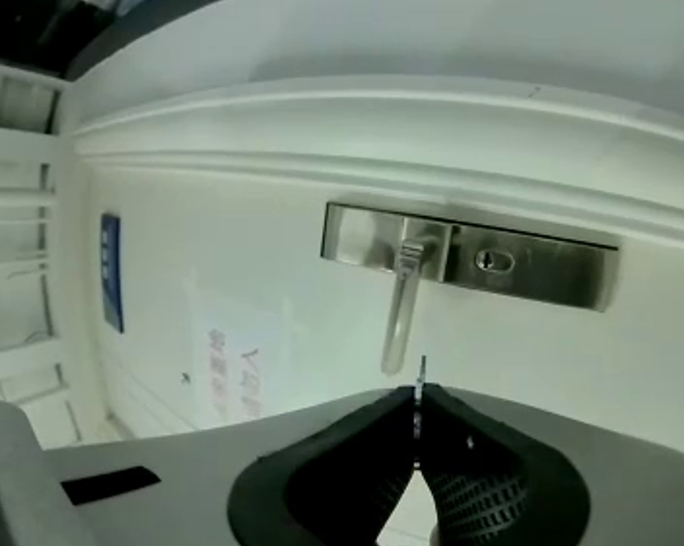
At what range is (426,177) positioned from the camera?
255mm

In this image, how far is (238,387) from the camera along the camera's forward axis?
1.525 ft

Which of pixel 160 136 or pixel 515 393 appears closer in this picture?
pixel 515 393

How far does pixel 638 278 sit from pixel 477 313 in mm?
170

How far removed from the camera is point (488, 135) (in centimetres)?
21.2

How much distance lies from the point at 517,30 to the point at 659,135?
163 millimetres

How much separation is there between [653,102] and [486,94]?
169 mm

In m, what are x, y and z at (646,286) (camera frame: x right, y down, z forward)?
(0.289, 0.021, 0.190)

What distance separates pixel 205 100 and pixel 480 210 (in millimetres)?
380

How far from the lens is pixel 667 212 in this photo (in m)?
0.152

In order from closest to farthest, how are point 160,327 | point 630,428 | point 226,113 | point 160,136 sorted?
point 630,428
point 226,113
point 160,136
point 160,327

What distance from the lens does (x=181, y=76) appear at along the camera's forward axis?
0.408 m

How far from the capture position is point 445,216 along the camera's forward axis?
278 mm

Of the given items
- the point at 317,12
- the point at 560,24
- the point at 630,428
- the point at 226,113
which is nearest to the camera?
the point at 560,24

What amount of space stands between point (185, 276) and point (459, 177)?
0.460 meters

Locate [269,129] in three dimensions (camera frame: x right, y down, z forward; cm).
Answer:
(-8.9, -16.3, 32.0)

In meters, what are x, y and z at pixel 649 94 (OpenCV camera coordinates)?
(0.273, -0.162, 0.144)

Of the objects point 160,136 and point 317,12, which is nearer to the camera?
point 317,12

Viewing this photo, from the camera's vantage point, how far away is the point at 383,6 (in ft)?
0.794

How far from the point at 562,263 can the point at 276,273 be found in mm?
337

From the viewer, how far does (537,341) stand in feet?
0.833

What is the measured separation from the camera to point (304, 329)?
0.387m
